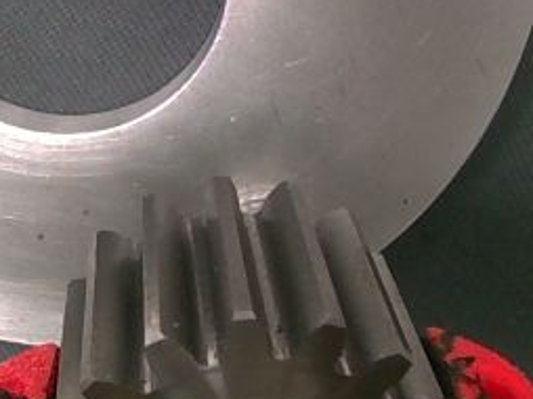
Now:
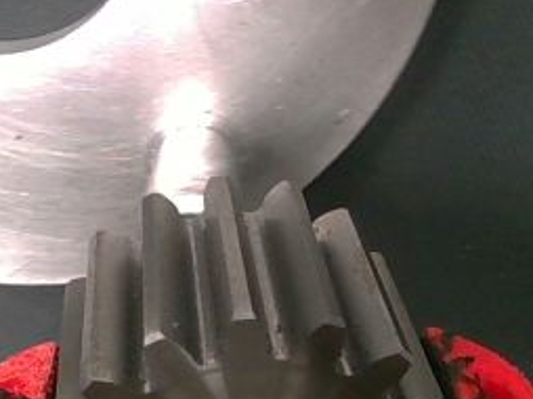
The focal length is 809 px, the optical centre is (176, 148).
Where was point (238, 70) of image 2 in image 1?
[309, 152]
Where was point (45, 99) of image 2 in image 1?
[113, 177]
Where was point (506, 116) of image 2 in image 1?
out of view
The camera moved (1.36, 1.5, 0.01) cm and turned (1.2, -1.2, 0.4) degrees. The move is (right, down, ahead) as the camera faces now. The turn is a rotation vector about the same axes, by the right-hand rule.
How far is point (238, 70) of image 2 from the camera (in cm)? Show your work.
Match in image 1: (309, 152)
Lens distortion: small
Without the rotation = (309, 152) rotated by (-1.2, 1.2, -0.4) degrees = (327, 168)
Shift in y = 168 - 70 = 98 px
Pixels from centre = 168 - 148 = 20 px
Depth = (focal length · move down - pixels from centre · move ahead) / shift = (809 · 1.5 - 20 · 0.01) / 98 = (1213.5 - 0.2) / 98 = 1213.3 / 98 = 12.4 cm
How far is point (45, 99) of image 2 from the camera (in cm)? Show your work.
Match in image 1: (113, 177)
Lens distortion: small
Without the rotation = (113, 177) rotated by (-1.2, 1.2, -0.4) degrees = (130, 194)
Shift in y = 194 - 99 = 95 px
Pixels from centre = 194 - 148 = 46 px
Depth = (focal length · move down - pixels from centre · move ahead) / shift = (809 · 1.5 - 46 · 0.01) / 95 = (1213.5 - 0.46) / 95 = 1213.04 / 95 = 12.8 cm
